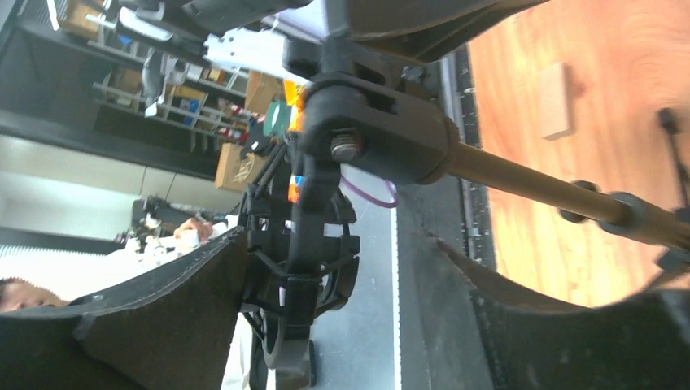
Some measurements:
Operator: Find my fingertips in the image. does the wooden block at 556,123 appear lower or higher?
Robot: The wooden block at 556,123 is higher in the image.
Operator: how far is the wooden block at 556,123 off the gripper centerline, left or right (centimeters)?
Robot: Best guess: 21 centimeters right.
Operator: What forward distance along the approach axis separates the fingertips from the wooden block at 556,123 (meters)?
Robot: Something like 0.18 meters.
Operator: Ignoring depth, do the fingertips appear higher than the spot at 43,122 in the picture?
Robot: No.
